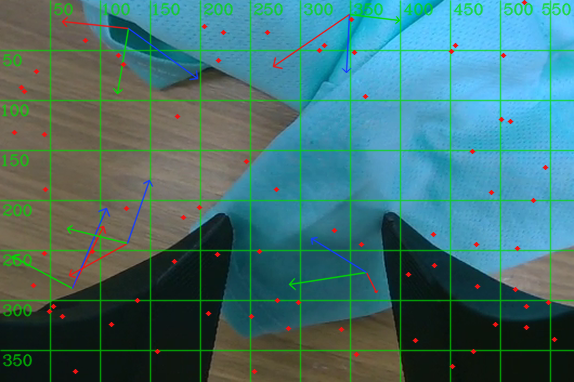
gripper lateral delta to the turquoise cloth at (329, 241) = Right by 0.9 centimeters.
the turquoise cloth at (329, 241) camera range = 14.9 centimeters.
